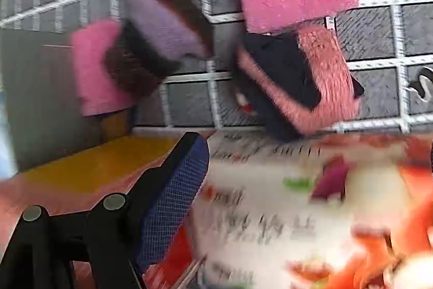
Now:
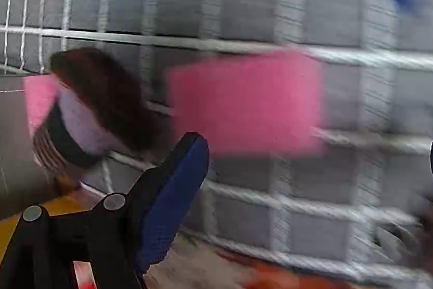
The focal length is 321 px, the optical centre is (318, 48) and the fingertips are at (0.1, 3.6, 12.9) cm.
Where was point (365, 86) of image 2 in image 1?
out of view
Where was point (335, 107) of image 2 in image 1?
out of view
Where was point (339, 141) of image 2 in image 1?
[375, 5]
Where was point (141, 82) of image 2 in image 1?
[204, 1]
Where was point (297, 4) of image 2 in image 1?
out of view
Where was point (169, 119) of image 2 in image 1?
[233, 23]
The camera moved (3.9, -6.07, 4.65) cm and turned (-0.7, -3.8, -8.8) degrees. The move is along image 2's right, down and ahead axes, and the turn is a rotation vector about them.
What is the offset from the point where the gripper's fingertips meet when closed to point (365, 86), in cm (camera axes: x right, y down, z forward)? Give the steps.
Match in image 1: out of view, so can't triangulate
Depth ~ 13.5 cm
Right of the camera = (x - centre x) * depth / focal length = (365 - 318) * 13.5 / 321 = 2.0 cm
Down from the camera = (y - centre y) * depth / focal length = (86 - 48) * 13.5 / 321 = 1.6 cm
From the fingertips = (right, down, depth) - fingertips = (2.0, 1.6, 13.5) - (0.1, 3.6, 12.9) = (1.9, -2.0, 0.6) cm
Would closing now pinch that exact spot? no
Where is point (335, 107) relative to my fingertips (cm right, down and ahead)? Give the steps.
Match in image 1: out of view, so can't triangulate
Depth ~ 13.7 cm
Right of the camera = (x - centre x) * depth / focal length = (335 - 318) * 13.7 / 321 = 0.7 cm
Down from the camera = (y - centre y) * depth / focal length = (107 - 48) * 13.7 / 321 = 2.5 cm
From the fingertips = (right, down, depth) - fingertips = (0.7, 2.5, 13.7) - (0.1, 3.6, 12.9) = (0.6, -1.1, 0.8) cm
Would closing now pinch that exact spot? maybe
